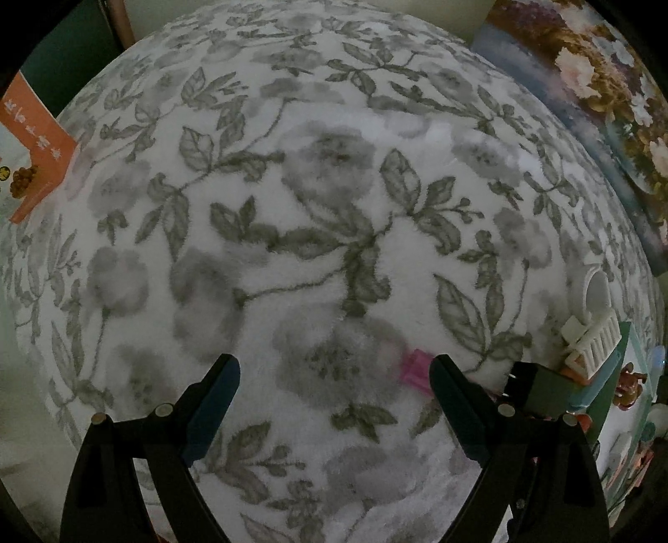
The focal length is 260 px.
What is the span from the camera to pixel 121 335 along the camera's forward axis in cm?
11.9

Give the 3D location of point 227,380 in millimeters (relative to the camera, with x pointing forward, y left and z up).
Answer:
(98, 45, -40)

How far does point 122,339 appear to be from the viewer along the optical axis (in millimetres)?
119

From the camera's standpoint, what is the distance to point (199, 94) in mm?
153

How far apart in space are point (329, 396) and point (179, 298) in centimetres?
10.0

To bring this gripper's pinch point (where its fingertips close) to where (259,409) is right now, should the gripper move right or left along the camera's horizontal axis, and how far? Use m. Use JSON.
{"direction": "left", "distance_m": 0.039}

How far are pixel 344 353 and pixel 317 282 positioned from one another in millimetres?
40

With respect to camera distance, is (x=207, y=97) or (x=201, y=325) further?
(x=207, y=97)

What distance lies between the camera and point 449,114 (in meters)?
0.169

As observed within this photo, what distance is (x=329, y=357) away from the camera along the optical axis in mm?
130

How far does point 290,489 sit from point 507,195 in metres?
0.256

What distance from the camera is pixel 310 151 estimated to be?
0.149m

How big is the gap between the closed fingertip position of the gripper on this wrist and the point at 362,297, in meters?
0.034

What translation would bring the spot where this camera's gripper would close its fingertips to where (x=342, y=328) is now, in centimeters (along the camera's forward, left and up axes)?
(0.3, -0.5, 1.3)

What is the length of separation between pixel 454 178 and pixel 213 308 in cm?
17.7

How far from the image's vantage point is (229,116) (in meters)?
0.150

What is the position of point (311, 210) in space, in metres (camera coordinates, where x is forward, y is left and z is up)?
(0.142, 0.012, 0.043)

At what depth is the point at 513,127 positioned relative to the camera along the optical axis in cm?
17.9

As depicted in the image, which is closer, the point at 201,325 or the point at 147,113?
the point at 201,325

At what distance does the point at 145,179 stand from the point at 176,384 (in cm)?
14.2

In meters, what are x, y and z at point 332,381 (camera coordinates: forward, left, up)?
(0.128, 0.000, -0.049)

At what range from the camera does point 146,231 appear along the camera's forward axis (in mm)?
131

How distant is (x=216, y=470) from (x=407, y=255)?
17.2 centimetres

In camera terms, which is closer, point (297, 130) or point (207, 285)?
point (207, 285)

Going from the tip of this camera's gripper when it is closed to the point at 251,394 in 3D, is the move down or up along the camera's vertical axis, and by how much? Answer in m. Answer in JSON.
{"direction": "down", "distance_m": 0.022}
